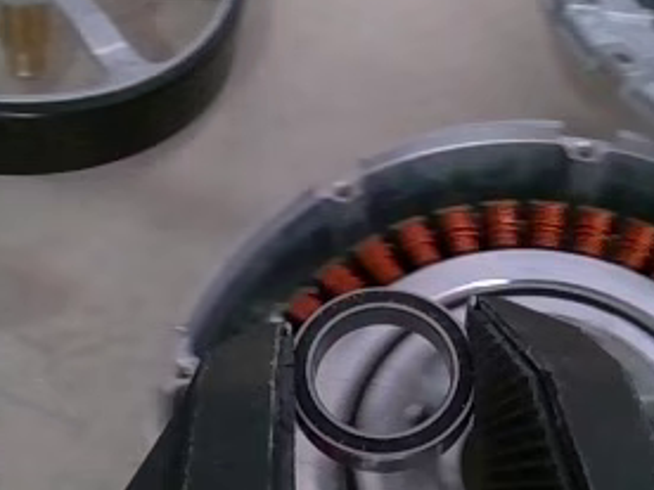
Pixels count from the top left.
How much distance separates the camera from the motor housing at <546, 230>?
13.4 centimeters.
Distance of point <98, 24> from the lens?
16.1 centimeters.
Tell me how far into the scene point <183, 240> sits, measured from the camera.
16.4 centimeters.
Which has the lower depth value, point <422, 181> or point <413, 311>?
Point <413, 311>.
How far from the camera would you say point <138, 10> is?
18.3 centimeters.
